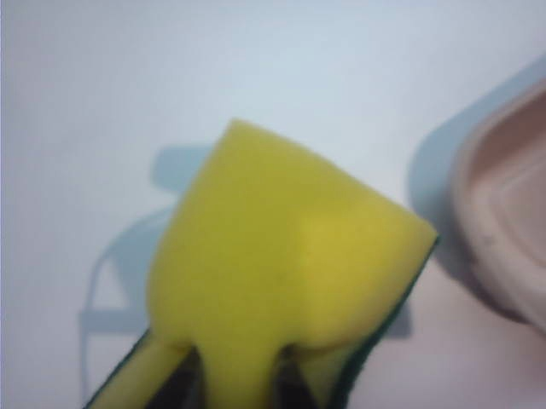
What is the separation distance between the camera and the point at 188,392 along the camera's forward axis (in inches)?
3.13

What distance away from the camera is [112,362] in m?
0.24

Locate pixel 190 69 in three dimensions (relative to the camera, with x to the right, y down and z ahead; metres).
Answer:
(-0.054, -0.082, 0.233)

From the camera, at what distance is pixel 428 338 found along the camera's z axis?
21.1 centimetres

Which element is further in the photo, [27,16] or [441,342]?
[27,16]

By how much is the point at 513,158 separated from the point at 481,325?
0.296ft

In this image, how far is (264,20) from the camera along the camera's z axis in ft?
0.74

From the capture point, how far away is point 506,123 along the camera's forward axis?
172 mm

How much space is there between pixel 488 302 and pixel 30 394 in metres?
0.28

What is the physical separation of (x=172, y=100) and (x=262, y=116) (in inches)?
2.21

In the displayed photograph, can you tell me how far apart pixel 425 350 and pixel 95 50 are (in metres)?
0.26

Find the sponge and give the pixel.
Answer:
(281, 247)

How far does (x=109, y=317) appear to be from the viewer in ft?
0.78

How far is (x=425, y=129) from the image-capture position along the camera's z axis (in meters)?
0.21

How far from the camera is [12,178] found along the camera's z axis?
0.25 metres

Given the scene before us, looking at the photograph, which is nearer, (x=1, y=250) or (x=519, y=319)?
(x=519, y=319)

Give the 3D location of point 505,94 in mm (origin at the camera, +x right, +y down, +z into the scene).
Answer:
(120, -60, 208)
